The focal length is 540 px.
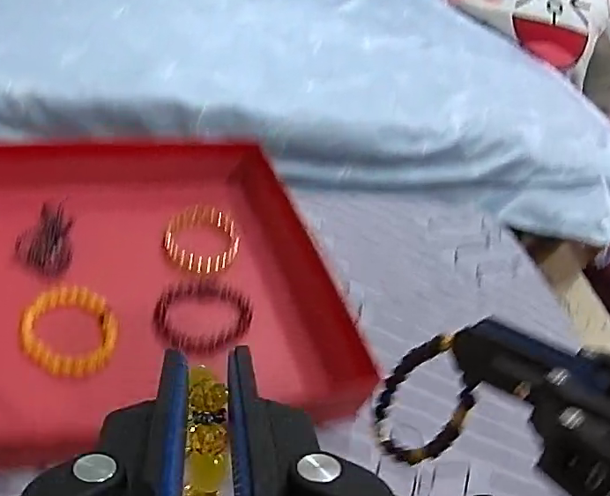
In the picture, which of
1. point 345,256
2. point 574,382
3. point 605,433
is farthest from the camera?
point 345,256

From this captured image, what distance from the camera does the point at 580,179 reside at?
72.3 cm

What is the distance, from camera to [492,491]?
1.078 ft

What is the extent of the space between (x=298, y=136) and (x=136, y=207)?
201 millimetres

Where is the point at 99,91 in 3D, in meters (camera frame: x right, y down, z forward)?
(-0.187, -0.146, 0.459)

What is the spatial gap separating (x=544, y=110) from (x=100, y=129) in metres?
0.703

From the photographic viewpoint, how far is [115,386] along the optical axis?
0.302 metres

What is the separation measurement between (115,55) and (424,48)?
51.8 cm

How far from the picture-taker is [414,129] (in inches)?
23.96

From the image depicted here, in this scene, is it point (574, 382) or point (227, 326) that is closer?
point (574, 382)

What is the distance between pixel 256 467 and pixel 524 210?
2.261 ft

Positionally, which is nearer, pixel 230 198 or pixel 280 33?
pixel 230 198

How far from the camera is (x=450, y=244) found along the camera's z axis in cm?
51.2

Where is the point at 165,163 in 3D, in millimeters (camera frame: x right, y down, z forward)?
(-113, -69, 426)

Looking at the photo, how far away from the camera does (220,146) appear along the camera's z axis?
0.438 m

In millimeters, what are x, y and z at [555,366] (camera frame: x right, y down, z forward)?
(85, 39, 166)

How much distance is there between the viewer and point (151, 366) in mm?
321

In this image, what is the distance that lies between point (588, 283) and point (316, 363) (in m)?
0.884

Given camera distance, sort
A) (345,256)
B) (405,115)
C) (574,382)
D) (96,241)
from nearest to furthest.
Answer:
(574,382) → (96,241) → (345,256) → (405,115)

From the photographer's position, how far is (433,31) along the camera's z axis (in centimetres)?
92.5

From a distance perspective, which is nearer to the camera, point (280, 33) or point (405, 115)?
point (405, 115)

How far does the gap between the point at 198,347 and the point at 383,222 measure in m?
0.232

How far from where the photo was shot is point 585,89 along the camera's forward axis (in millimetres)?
1310
